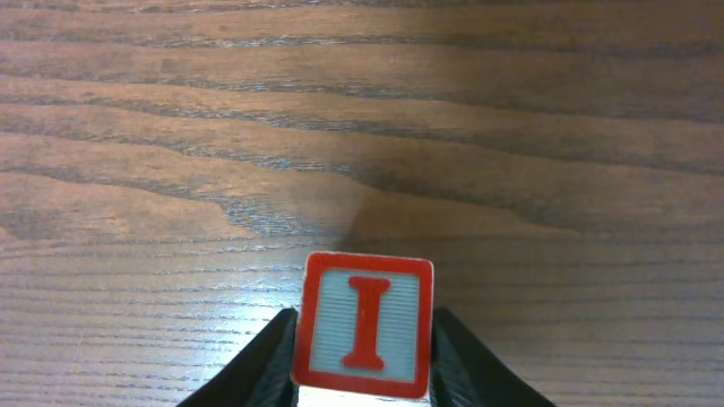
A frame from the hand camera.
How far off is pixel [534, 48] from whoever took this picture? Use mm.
110 mm

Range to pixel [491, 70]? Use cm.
11.2 cm

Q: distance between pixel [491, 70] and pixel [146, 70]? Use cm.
11.3 cm

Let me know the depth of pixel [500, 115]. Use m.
0.111 m

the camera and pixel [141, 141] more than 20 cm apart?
no

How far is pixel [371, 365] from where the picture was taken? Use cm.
7.9 cm

